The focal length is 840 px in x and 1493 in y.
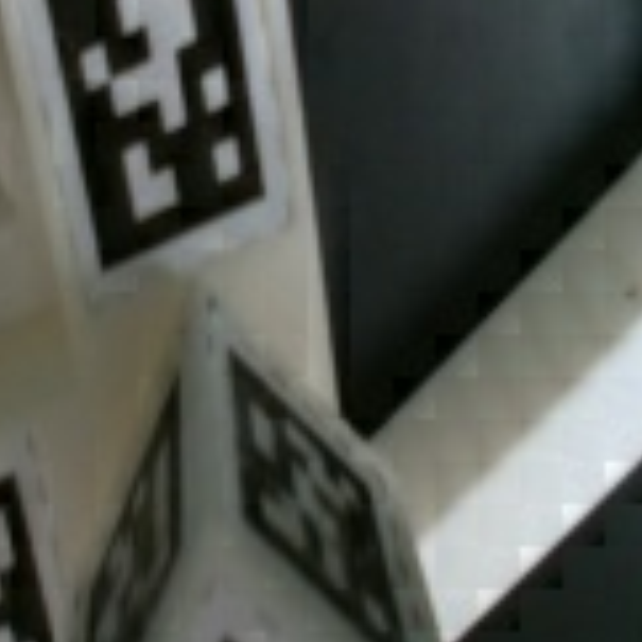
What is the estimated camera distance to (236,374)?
0.308ft

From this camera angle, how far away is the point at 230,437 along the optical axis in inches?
3.34

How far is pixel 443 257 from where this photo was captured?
0.220 meters

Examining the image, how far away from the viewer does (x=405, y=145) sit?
209 mm

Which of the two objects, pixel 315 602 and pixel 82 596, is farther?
pixel 82 596

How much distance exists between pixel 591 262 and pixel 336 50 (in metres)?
0.071

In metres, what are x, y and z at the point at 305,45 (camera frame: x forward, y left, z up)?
(0.197, 0.004, 0.037)

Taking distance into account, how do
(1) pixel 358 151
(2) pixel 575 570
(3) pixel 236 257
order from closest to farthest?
(3) pixel 236 257, (1) pixel 358 151, (2) pixel 575 570

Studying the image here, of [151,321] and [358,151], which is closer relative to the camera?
[151,321]

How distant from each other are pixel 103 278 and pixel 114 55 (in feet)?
0.053

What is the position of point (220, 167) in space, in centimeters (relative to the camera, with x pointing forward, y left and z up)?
(9.9, 1.2, 1.0)

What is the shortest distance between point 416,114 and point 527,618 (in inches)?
3.94

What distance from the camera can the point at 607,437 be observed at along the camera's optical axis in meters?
0.208

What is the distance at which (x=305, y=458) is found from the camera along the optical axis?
9.5 cm

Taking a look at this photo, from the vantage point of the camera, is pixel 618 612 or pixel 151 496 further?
pixel 618 612

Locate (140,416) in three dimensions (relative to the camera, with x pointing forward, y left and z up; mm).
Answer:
(104, 23, -7)

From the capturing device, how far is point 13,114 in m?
0.102

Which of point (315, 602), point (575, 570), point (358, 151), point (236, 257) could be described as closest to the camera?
point (315, 602)

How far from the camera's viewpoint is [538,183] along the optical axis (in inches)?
8.64

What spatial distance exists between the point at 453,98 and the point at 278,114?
0.385 ft

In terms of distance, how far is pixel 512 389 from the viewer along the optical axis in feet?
0.702

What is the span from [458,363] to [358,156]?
4.3 centimetres

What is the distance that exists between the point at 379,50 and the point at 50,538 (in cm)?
11.9
